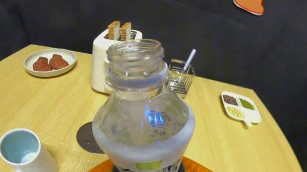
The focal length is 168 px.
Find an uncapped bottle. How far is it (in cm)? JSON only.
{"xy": [144, 124], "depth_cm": 8.0}
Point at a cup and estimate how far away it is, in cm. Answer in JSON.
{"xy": [25, 155], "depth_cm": 21.9}
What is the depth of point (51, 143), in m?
0.27
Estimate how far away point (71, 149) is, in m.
0.27
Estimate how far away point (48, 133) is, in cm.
28.9
